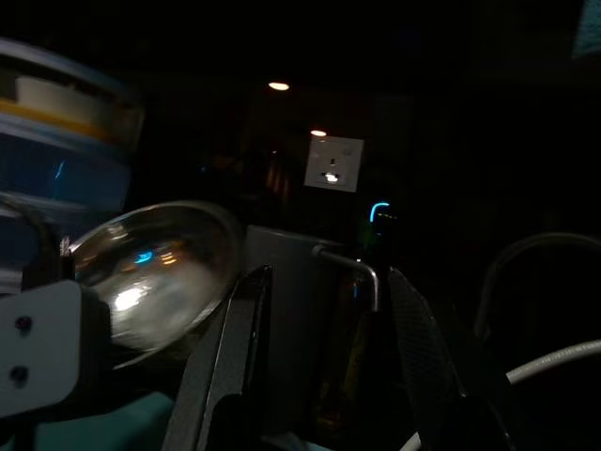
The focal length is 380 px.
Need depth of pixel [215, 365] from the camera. Roughly 7.2cm from the viewpoint.
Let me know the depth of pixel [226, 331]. Estimated at 7.7cm.
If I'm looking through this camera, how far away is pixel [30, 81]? Its depth is about 52.5cm.
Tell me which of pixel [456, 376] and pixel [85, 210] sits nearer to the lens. Pixel [456, 376] is in front.
